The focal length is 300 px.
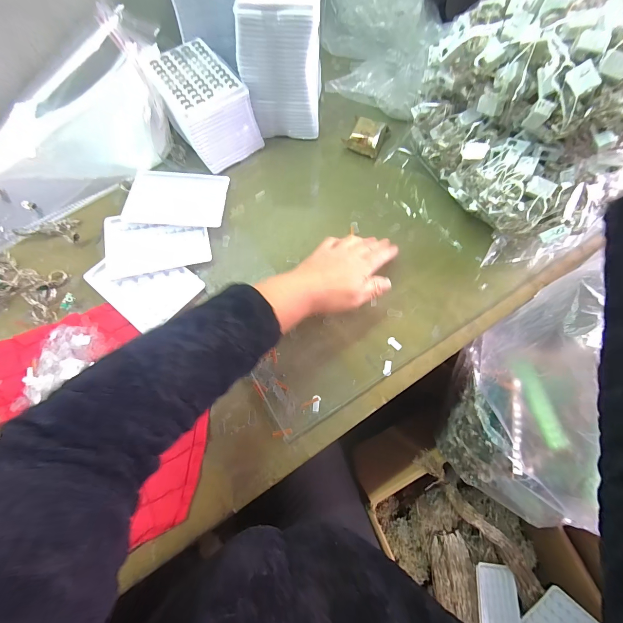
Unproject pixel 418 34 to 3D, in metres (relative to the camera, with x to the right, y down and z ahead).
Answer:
(0.160, -0.412, 0.446)

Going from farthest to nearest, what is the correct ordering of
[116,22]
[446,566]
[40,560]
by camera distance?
[446,566] > [116,22] > [40,560]

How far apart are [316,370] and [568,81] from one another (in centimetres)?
38.9

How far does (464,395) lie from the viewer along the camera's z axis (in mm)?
438

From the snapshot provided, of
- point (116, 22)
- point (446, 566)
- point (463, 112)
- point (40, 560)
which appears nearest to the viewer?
point (40, 560)

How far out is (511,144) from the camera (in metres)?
0.35

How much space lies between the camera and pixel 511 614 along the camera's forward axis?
0.47 m

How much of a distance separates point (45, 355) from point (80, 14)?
0.48m

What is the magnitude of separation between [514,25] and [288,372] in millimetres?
443

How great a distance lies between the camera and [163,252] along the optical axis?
397mm

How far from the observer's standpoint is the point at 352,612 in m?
0.19

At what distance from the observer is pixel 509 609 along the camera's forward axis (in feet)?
1.53

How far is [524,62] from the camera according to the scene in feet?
1.01

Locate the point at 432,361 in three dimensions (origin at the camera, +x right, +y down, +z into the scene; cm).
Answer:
(14.6, 6.0, 35.9)

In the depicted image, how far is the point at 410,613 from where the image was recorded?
182 mm

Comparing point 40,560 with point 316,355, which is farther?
point 316,355

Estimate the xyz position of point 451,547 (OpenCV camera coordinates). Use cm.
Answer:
(22.5, 38.0, 48.2)

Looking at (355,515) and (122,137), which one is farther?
(122,137)

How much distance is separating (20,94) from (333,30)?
0.49m

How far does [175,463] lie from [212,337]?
0.595ft

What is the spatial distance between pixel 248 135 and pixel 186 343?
35.1cm

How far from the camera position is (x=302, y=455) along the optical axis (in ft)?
1.07
